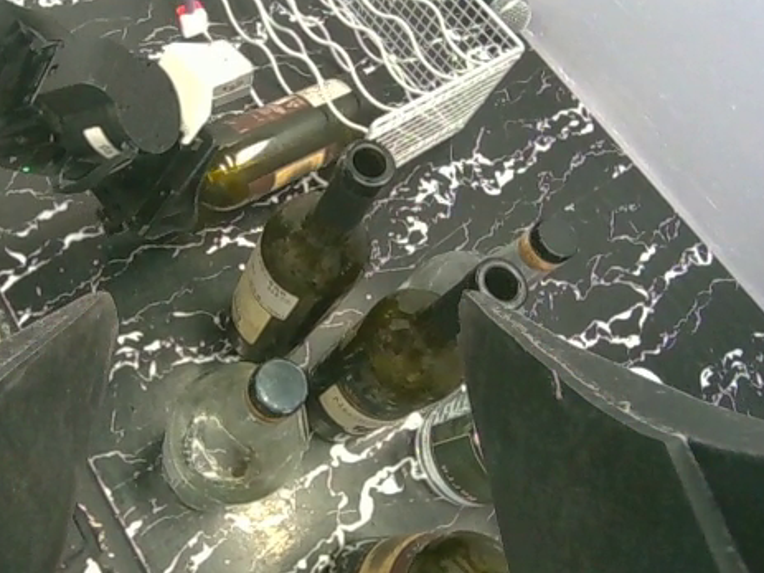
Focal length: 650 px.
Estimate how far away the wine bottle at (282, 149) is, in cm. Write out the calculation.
Actual size ≈ 7.4 cm
Opposite edges: (266, 104), (294, 180)
Apparent size = √((294 - 266)² + (180 - 104)²) = 81 px
Distance from the camera = focal length × actual size / apparent size = 650 × 7.4 / 81 = 59.4 cm
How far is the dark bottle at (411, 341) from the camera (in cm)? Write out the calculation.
Actual size ≈ 7.1 cm
Opposite edges: (389, 296), (441, 399)
Apparent size = √((441 - 389)² + (399 - 296)²) = 115 px
Distance from the camera = focal length × actual size / apparent size = 650 × 7.1 / 115 = 40.1 cm
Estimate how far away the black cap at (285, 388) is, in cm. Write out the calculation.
Actual size ≈ 2.8 cm
Opposite edges: (249, 388), (307, 388)
Apparent size = 307 - 249 = 58 px
Distance from the camera = focal length × actual size / apparent size = 650 × 2.8 / 58 = 31.4 cm
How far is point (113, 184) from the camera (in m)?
0.473
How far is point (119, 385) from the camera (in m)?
0.541
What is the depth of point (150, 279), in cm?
58.8
